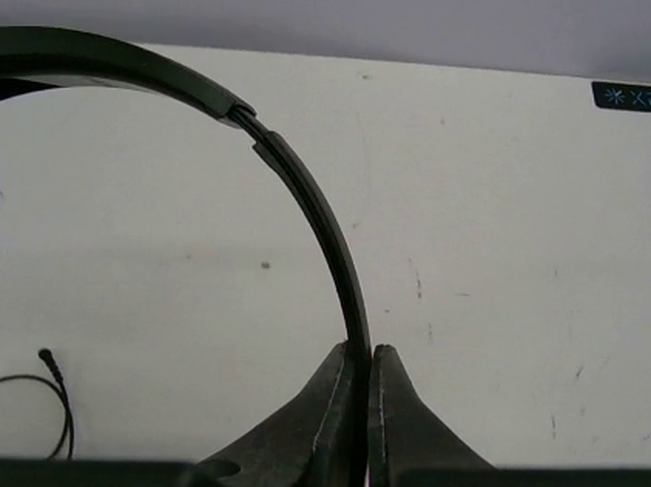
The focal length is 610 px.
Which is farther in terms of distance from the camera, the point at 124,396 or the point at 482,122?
the point at 482,122

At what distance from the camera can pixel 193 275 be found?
1.449 ft

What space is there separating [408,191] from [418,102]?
9.6 cm

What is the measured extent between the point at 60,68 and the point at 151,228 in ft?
1.123

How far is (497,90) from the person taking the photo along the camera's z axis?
537mm

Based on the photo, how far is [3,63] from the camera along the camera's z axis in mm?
130

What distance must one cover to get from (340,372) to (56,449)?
0.317m

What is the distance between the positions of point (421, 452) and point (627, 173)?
0.480 m

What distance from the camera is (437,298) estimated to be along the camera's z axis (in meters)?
0.429

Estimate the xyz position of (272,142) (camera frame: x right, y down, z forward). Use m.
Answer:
(-0.010, -0.020, 0.126)

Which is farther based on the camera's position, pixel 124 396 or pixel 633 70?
pixel 633 70

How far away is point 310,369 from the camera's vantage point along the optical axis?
1.322ft

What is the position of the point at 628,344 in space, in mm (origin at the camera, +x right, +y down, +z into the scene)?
(217, 72, 408)

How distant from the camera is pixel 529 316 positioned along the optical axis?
0.421 metres

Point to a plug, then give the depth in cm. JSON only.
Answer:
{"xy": [47, 356], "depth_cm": 40.8}

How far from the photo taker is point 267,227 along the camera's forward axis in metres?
0.463

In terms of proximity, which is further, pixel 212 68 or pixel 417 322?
pixel 212 68

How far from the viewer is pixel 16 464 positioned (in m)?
0.037
